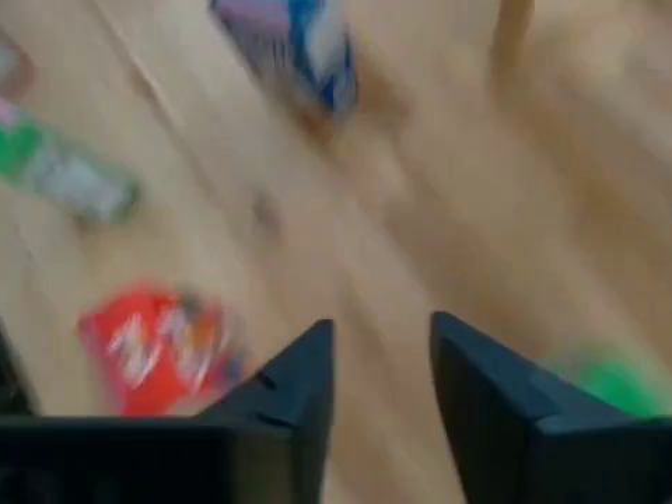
* **point (223, 209) z distance from camera:** 38.3 centimeters
* **closer: point (177, 95) or point (440, 202):** Point (440, 202)
* **depth to point (486, 262):** 33.4 centimeters
* **point (577, 146) → point (335, 196) length:** 18.7 centimeters
* **depth at point (577, 146):** 33.7 centimeters
* **camera range to point (307, 275):** 35.8 centimeters
